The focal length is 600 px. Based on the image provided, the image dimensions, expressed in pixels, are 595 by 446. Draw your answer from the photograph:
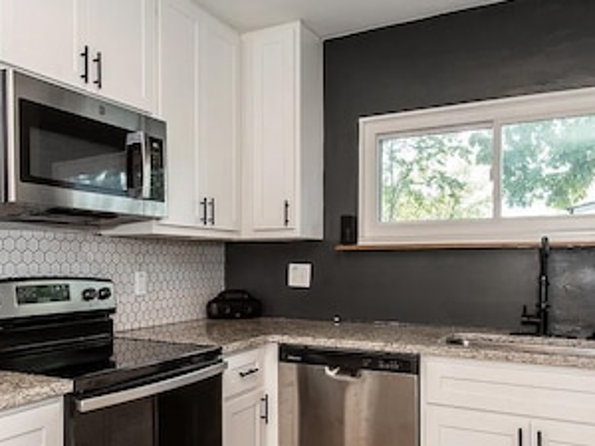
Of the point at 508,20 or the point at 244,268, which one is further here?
the point at 244,268

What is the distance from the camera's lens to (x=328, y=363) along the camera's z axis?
2.49 m

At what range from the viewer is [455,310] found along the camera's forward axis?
2.88 meters

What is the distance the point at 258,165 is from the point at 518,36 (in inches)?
51.9

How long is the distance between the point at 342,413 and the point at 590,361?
93 centimetres

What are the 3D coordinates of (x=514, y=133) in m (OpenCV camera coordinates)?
(0.98, -0.40, 2.89)

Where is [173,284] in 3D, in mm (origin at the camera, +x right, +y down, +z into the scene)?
(-646, 321, 3033)

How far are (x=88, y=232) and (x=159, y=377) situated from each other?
2.96 feet

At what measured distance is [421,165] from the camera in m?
3.09

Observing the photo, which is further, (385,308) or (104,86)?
(385,308)

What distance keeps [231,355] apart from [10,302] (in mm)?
859

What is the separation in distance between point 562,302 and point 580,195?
0.47m

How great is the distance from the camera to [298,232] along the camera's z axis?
2.98m

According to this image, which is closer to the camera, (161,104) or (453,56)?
(161,104)

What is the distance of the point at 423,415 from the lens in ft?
7.65

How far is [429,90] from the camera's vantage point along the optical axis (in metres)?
3.04

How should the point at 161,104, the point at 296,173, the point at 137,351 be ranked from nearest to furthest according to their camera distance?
the point at 137,351 → the point at 161,104 → the point at 296,173

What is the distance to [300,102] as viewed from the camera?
301cm

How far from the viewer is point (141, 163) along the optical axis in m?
2.25

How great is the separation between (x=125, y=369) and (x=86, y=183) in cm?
66

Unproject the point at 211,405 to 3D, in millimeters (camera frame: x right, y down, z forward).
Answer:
(-322, 675, 2151)

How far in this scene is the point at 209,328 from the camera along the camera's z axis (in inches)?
112

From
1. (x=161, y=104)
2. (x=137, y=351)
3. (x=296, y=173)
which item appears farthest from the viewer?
(x=296, y=173)
